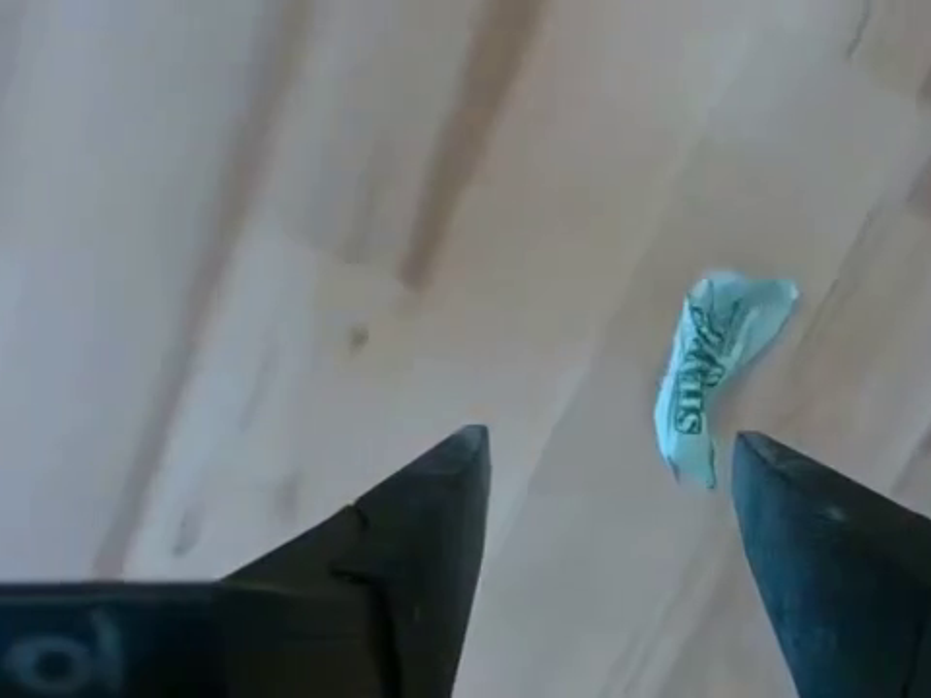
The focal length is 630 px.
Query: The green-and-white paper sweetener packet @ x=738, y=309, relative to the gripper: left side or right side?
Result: Right
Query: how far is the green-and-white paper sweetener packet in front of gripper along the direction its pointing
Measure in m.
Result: Roughly 0.055 m
